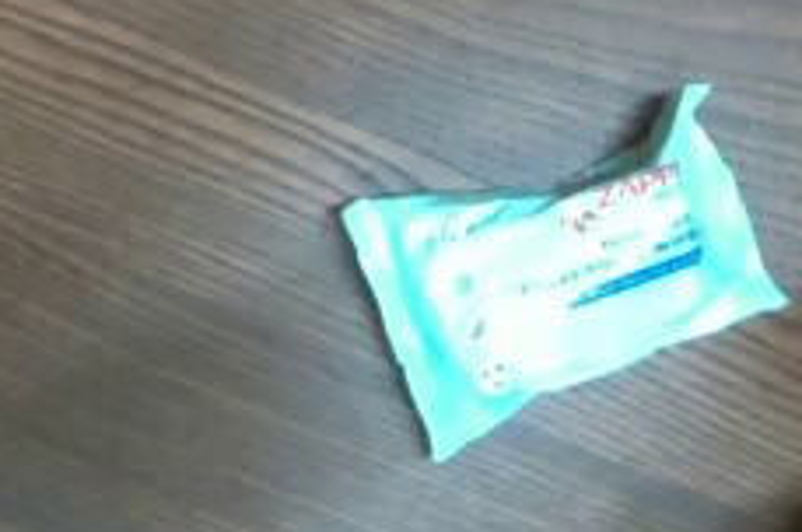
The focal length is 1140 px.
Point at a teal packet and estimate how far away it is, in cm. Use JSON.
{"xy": [537, 288], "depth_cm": 35.0}
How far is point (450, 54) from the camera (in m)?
0.381
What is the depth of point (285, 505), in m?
0.369
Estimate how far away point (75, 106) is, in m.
0.369
